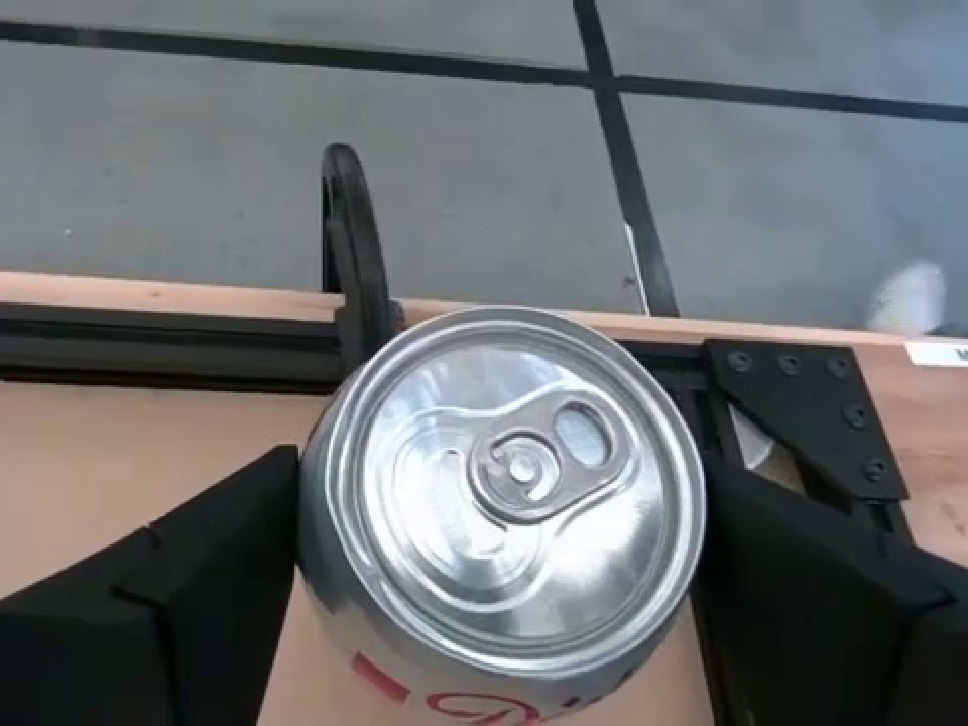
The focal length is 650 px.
Measured from the fingertips, the silver can is 0.8 in away.
